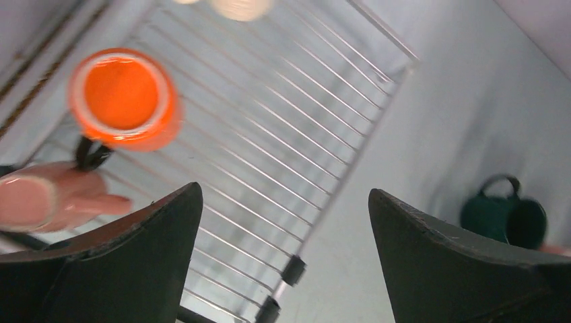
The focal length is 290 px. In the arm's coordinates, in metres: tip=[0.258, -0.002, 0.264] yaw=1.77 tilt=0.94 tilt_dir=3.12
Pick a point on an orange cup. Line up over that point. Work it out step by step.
Orange cup: pixel (122, 91)
Where the gripper would land: (231, 181)
Offset right in the image ≈ -0.106 m
Offset up in the image ≈ 0.082 m
Image right, in the arm's axes = (cos(yaw), sin(yaw)) = (cos(1.77), sin(1.77)) = (-0.198, 0.980)
Image up, in the arm's axes = (-sin(yaw), cos(yaw)) = (-0.980, -0.198)
Move = offset right × image right + offset up × image up = -0.106 × (-0.198, 0.980) + 0.082 × (-0.980, -0.198) = (-0.059, -0.120) m
Goal = tip + move = (0.258, -0.002) + (-0.059, -0.120) = (0.199, -0.122) m
Distance to move = √((-0.059)² + (-0.120)²) = 0.134 m
Already lined up (within 0.02 m)? 0.134 ≥ 0.02, so no
